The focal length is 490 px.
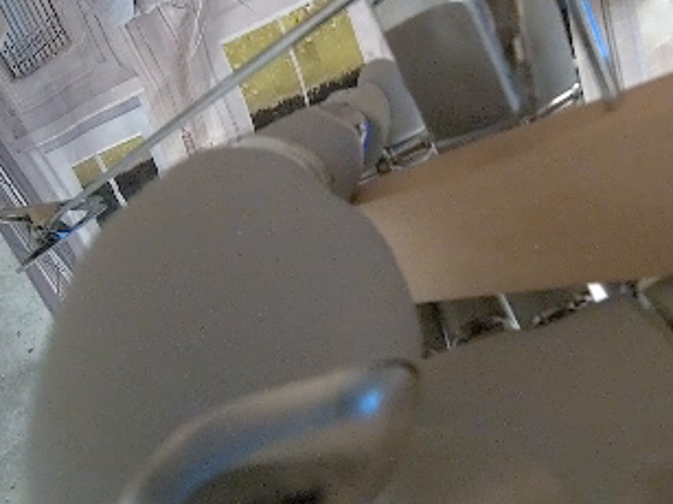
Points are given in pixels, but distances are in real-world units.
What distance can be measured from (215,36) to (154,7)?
0.294 feet

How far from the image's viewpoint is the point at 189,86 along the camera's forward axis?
0.582m

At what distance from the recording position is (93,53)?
641mm

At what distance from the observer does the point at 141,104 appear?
25.19 inches

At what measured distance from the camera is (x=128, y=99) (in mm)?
646

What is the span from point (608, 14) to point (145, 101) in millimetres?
532

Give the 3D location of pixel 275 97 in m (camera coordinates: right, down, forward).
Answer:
(-0.061, -0.151, 0.522)

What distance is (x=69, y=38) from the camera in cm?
65.0

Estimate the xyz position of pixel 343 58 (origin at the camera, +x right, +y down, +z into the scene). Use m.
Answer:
(0.008, -0.172, 0.463)

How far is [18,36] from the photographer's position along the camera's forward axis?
68.9 cm

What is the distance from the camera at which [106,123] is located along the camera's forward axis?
684mm

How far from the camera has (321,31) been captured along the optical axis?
0.466 metres
